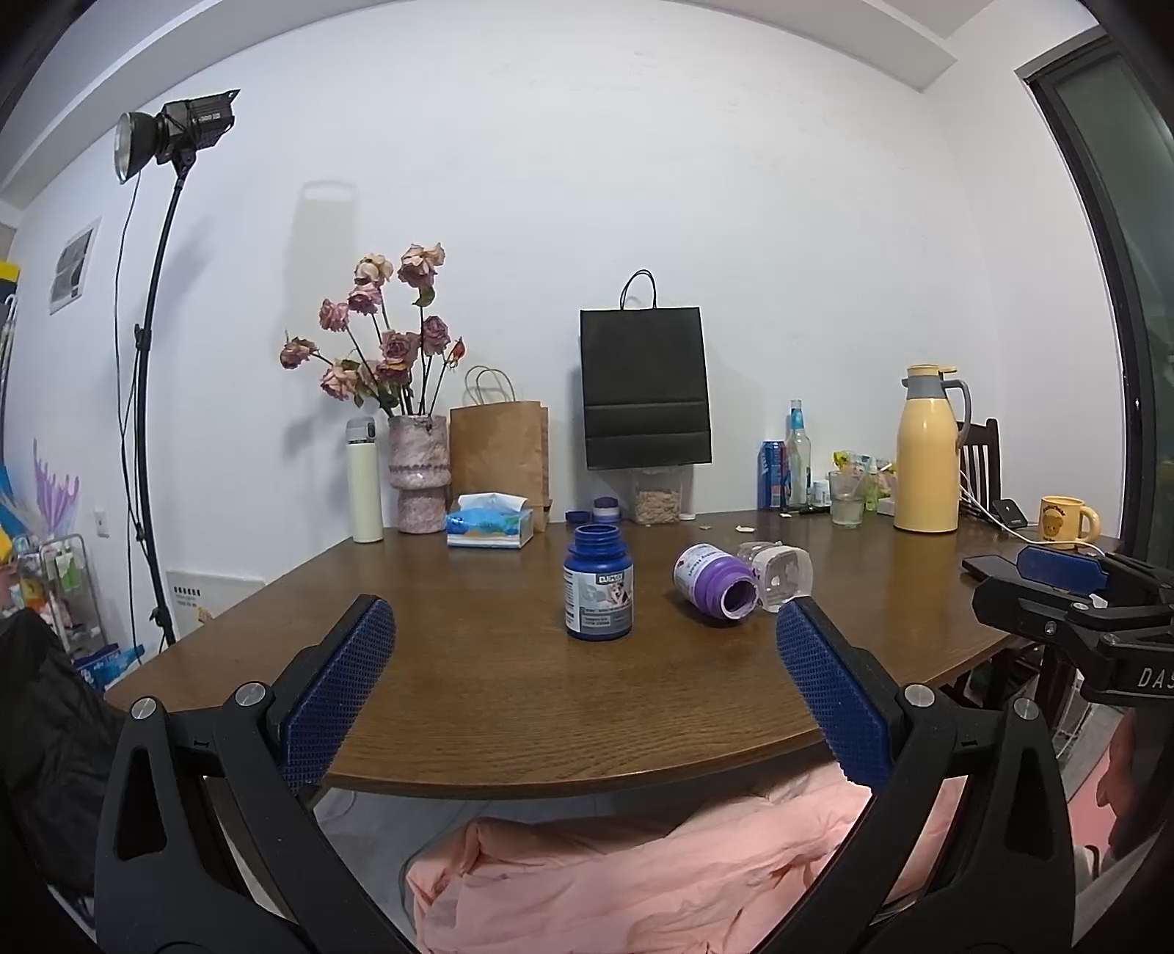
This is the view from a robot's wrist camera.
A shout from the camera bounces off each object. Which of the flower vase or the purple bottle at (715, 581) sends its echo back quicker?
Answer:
The purple bottle
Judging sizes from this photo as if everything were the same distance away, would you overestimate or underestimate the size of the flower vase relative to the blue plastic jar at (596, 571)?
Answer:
Underestimate
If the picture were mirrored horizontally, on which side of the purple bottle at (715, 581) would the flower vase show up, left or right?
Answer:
Right
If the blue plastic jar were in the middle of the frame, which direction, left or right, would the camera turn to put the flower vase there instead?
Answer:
Left
